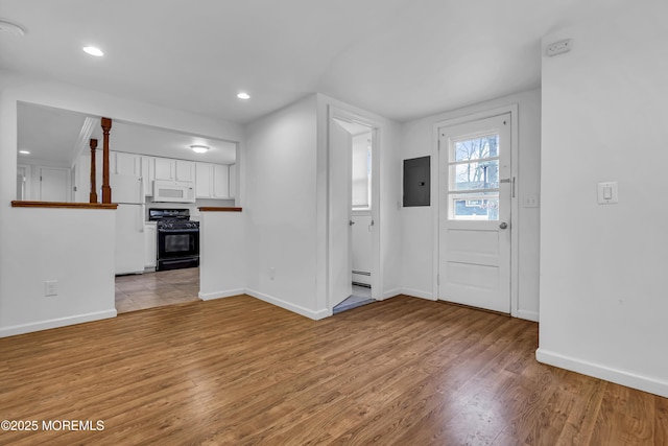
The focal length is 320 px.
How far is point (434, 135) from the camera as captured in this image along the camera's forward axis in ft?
12.5

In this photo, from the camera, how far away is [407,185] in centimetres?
409

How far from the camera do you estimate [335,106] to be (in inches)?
131

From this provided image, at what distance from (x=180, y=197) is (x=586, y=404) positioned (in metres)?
6.74

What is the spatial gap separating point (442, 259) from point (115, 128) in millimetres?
4573

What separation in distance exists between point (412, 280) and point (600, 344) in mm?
2194

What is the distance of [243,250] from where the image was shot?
421 cm

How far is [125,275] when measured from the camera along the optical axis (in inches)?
220

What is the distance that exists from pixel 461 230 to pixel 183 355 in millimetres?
2983

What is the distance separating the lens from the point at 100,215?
316cm

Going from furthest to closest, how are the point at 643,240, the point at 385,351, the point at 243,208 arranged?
the point at 243,208 → the point at 385,351 → the point at 643,240

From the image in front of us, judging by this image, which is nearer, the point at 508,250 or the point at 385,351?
the point at 385,351

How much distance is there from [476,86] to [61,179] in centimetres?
816

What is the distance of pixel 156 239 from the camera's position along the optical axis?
6.01 metres

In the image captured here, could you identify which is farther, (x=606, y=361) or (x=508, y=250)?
(x=508, y=250)

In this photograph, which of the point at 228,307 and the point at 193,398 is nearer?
the point at 193,398

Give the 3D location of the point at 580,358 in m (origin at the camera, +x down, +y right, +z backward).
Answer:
(0.87, 1.59, -2.06)

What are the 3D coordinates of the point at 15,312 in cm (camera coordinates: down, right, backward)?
(77, -272, -273)

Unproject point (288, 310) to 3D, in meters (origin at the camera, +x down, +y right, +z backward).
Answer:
(0.95, -0.49, -3.46)

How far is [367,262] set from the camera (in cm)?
453

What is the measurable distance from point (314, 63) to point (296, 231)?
1.62 m

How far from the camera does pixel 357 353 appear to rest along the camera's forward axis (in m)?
2.38

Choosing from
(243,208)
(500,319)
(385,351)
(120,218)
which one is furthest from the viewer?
(120,218)
